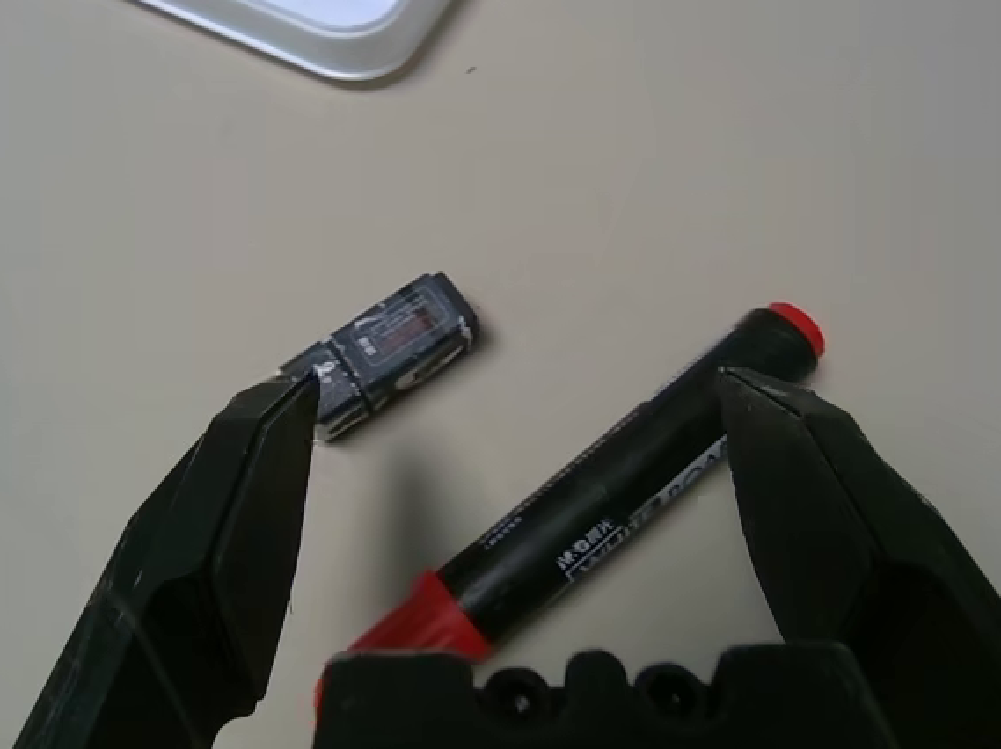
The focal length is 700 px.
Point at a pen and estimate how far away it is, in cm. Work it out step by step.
Position in the image: (614, 494)
Edges: (566, 466), (626, 540)
Apparent size = √((626 - 566)² + (540 - 466)²) = 95 px
Actual size ≈ 1.8 cm
Depth = focal length × actual size / apparent size = 700 × 1.8 / 95 = 13.3 cm
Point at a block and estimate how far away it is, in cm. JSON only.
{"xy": [394, 341], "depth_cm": 14.8}
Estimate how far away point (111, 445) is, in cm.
15.0
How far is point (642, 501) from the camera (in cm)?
13.4
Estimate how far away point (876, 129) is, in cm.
16.7
